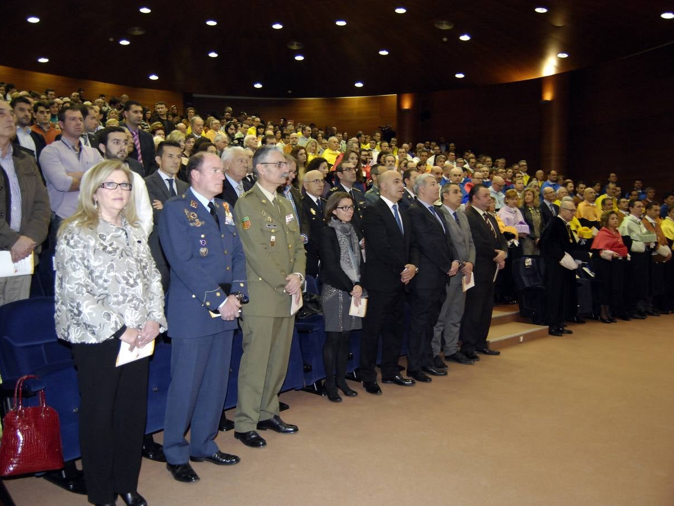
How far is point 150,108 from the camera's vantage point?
17.2m

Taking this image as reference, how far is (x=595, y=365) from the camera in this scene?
17.5 feet

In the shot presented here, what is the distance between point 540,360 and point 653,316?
3.73 meters

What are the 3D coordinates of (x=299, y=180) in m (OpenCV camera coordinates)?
(-0.37, -0.71, 5.86)

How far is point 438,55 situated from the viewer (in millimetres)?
13520

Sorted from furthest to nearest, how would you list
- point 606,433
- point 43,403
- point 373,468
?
point 606,433 > point 373,468 > point 43,403

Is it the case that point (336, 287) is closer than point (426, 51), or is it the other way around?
point (336, 287)

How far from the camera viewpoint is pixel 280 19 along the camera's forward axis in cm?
1142

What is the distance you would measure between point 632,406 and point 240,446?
271 cm

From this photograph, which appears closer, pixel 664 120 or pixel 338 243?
pixel 338 243

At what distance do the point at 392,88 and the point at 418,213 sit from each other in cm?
1295

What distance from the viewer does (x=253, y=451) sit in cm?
324

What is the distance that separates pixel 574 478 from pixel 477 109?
48.5 feet

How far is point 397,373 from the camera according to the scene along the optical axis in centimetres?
462

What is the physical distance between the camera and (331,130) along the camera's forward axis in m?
13.3

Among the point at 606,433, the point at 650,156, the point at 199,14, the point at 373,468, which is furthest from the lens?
the point at 650,156

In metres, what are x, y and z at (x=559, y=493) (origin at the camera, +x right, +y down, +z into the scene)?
(1.04, 1.12, 2.82)

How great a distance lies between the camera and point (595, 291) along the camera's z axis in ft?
25.0

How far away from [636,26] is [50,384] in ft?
37.6

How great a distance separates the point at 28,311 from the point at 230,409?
151 cm

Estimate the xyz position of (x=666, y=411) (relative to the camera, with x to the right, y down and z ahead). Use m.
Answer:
(2.22, 1.07, 4.08)

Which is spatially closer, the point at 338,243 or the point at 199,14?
the point at 338,243

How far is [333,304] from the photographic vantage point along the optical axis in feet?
13.4
